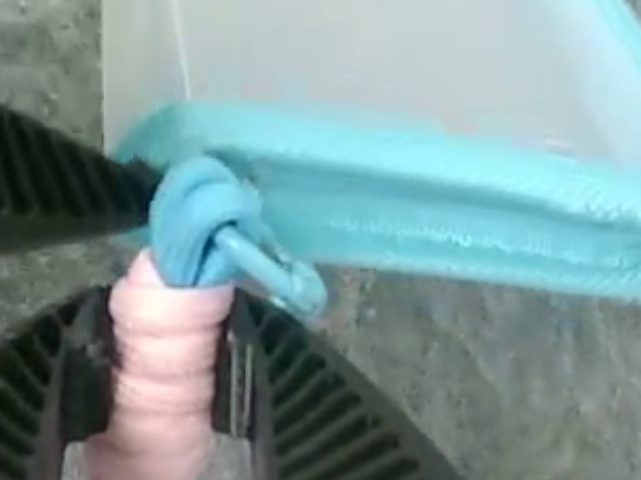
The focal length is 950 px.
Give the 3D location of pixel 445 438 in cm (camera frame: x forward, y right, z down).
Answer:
(27.2, 3.4, 5.4)

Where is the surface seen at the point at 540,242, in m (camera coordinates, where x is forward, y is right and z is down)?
(0.180, 0.040, 0.000)

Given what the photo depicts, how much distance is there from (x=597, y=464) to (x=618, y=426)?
0.013m

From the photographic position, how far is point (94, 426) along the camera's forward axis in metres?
0.119

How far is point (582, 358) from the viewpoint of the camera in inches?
11.41

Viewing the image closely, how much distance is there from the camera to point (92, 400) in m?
0.117

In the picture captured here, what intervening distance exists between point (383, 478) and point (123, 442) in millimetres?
42

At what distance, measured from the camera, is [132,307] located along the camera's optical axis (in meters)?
0.116

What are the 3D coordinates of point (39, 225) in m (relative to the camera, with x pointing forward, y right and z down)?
(0.119, -0.036, -0.002)

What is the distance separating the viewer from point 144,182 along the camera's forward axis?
0.442 feet

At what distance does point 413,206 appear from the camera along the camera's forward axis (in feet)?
0.551

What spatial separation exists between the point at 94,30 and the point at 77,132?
0.030m

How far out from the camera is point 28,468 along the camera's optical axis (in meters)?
0.093

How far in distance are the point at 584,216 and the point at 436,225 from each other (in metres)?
0.028

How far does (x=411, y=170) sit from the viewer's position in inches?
6.26

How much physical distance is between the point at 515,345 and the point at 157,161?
16.6cm

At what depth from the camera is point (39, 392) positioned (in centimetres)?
10.5

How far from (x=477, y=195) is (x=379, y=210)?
1.7cm
